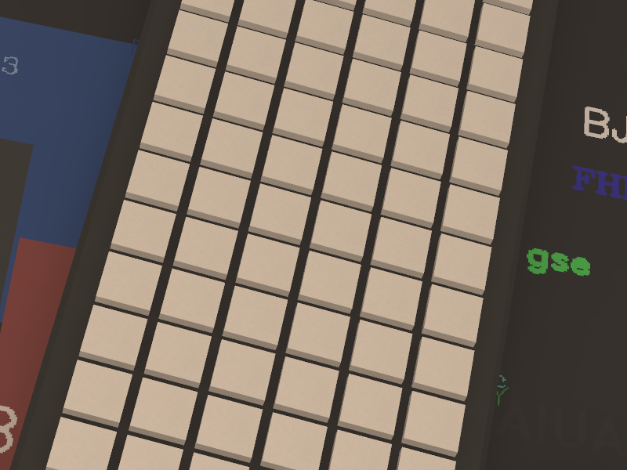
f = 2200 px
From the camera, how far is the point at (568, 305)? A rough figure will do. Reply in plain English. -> 68 cm, roughly.
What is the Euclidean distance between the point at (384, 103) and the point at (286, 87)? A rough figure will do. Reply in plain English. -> About 3 cm.
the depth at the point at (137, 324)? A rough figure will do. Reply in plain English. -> Somewhere near 63 cm.
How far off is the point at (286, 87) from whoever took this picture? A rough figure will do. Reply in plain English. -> 69 cm.
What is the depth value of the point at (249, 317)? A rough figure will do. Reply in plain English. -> It's about 64 cm away.
